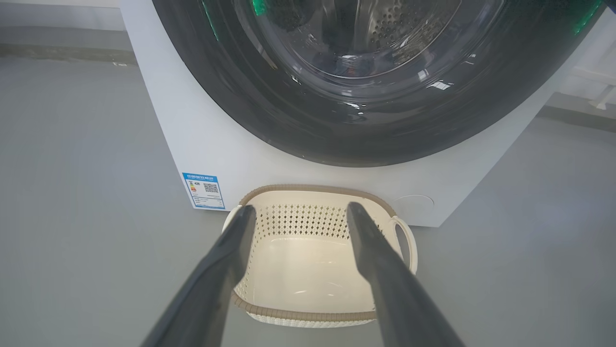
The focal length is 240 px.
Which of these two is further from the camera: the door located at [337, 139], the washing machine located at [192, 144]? washing machine
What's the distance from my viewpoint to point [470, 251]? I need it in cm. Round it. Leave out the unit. 52
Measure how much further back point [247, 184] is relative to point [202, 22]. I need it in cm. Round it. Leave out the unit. 20
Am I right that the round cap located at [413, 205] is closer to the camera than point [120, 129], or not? Yes.
